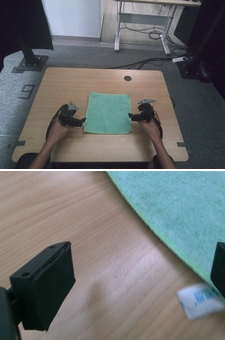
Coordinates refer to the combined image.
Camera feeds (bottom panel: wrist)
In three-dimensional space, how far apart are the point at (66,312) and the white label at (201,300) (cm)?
10
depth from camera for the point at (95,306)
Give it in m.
0.12
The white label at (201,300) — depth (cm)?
11
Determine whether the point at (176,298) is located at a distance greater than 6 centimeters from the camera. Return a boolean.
true
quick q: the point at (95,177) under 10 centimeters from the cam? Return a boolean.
false
